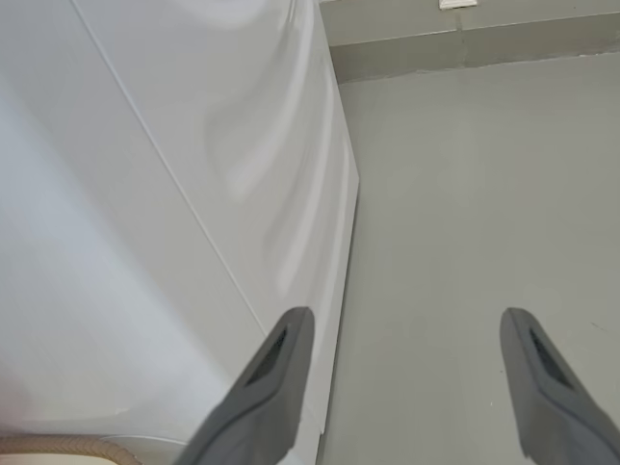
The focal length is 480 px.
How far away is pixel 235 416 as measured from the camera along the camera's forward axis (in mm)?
77

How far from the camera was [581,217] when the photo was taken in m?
0.60

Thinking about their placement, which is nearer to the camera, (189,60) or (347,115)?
(189,60)

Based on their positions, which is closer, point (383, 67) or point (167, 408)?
point (167, 408)

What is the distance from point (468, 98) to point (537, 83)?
5.36 inches

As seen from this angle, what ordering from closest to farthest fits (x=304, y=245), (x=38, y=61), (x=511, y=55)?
(x=38, y=61)
(x=304, y=245)
(x=511, y=55)

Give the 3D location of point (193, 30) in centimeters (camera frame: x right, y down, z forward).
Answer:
(-6.4, -11.3, 29.3)

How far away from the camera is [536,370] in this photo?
79 mm

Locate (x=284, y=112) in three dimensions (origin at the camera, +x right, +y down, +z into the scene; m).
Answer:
(-0.021, -0.104, 0.437)

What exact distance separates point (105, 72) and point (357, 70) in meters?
0.87

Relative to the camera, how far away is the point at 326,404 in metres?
0.48

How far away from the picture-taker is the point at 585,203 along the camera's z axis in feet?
2.02

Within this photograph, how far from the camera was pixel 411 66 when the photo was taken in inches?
38.99

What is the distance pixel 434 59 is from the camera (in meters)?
0.97

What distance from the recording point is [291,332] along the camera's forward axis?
0.319ft

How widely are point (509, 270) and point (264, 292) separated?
14.02 inches

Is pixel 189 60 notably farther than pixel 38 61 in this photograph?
Yes

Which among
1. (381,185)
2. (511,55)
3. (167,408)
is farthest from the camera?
(511,55)

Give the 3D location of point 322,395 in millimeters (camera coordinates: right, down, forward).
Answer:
(11, 162, 461)

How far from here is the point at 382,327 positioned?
55.2cm

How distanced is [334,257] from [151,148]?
1.134 feet

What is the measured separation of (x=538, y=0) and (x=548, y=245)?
0.65 m

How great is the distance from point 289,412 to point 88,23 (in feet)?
0.61
